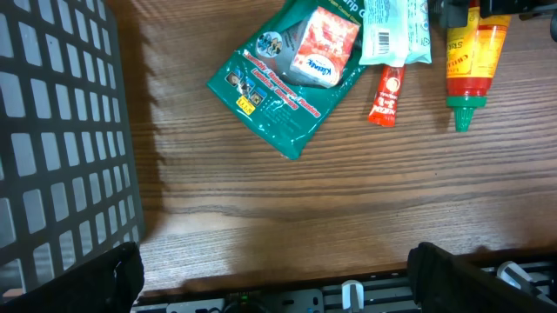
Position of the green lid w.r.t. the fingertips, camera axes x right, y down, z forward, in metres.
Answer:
(0.214, -0.095, 0.226)
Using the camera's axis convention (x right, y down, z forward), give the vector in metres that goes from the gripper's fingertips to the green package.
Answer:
(0.008, -0.125, 0.231)
